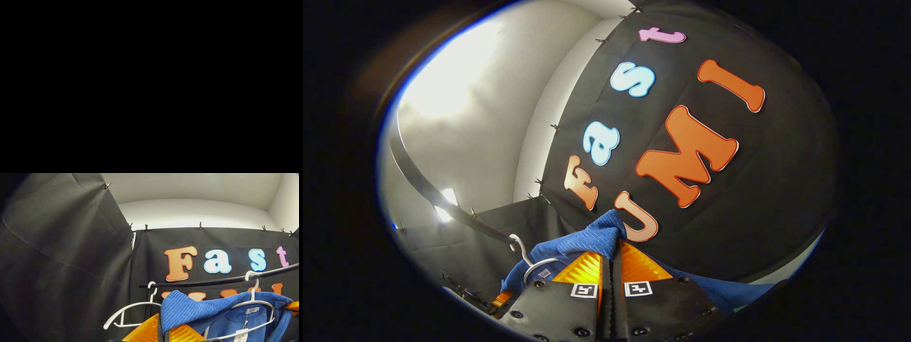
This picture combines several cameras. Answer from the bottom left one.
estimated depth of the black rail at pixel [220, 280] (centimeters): 26.1
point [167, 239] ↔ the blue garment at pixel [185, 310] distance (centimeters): 99.3
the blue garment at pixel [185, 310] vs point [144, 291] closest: blue garment at pixel [185, 310]
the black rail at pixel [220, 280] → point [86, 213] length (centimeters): 68.4
